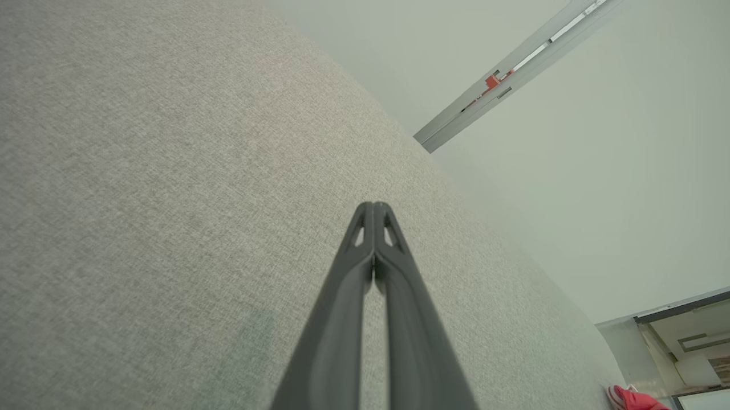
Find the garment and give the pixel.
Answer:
(632,400)

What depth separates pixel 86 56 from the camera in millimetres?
162

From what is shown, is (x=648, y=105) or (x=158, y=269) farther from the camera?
(x=648, y=105)

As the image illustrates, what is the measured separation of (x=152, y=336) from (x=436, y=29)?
0.695 metres

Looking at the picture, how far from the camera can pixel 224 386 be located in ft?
0.422

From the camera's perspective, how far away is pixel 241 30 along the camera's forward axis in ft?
0.921

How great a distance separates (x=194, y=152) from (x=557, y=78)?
717 mm

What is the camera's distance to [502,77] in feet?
2.060

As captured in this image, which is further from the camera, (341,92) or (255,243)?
(341,92)

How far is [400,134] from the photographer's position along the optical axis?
0.404 m

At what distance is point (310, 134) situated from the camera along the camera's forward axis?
256 millimetres

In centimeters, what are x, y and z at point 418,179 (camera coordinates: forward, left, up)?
(34.8, -6.7, 1.8)

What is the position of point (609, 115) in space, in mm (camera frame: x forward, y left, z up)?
(615, -554, 178)

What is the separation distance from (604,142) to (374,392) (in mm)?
780

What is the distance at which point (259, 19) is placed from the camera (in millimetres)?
320

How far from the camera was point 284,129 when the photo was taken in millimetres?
237

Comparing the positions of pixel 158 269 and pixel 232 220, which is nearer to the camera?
pixel 158 269
